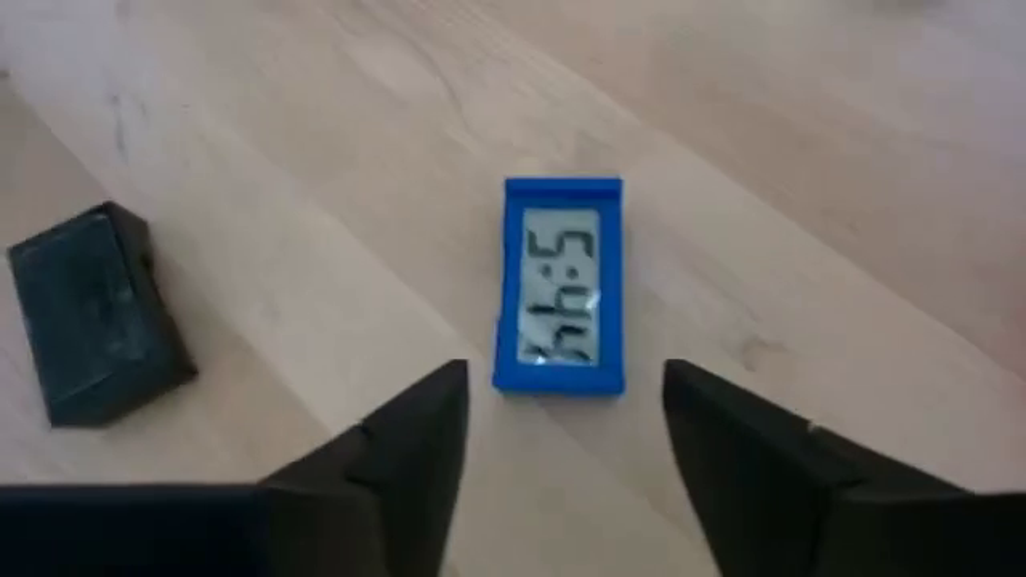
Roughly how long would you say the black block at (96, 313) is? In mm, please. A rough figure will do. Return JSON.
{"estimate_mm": 63}
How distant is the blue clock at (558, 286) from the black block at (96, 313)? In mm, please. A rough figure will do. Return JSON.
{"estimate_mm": 133}
